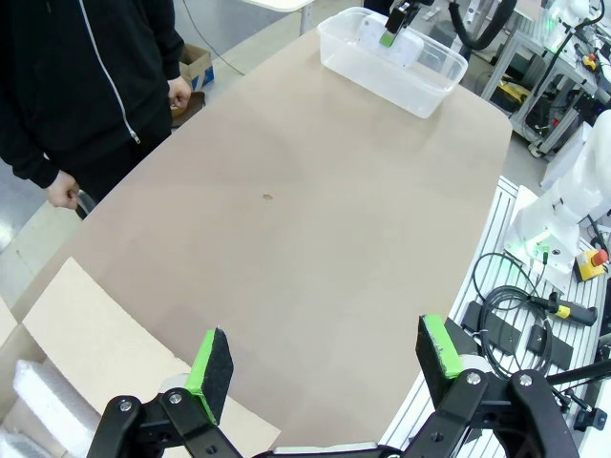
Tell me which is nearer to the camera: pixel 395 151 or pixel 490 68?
pixel 395 151

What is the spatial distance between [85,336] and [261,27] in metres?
2.59

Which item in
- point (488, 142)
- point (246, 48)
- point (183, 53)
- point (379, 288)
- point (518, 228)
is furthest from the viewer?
point (246, 48)

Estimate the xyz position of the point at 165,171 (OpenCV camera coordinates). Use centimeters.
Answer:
(-25.0, -10.8, 58.6)

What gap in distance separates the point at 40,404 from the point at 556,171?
241.7cm

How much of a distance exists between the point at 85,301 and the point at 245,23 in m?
2.43

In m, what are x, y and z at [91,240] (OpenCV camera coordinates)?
(-0.361, 0.017, 0.512)

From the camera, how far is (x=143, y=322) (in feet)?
1.52

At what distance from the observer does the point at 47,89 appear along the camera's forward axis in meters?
0.46

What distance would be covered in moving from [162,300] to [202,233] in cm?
12.5

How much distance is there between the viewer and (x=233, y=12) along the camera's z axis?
2.02 metres

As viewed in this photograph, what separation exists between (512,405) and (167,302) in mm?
484

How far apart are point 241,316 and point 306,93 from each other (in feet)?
1.59

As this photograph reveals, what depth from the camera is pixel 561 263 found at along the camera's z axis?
71.7cm

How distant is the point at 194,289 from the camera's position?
496 mm

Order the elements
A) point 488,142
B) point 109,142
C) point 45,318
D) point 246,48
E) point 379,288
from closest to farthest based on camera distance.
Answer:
1. point 45,318
2. point 379,288
3. point 109,142
4. point 488,142
5. point 246,48

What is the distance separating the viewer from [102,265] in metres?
0.49

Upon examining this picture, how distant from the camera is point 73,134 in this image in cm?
55.6

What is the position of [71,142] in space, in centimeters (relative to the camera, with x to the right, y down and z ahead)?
(-46.3, -17.6, 56.4)

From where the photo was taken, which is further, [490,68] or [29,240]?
[490,68]

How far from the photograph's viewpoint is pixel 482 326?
630mm

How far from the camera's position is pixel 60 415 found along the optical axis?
314mm

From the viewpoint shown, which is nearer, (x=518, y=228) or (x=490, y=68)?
(x=518, y=228)
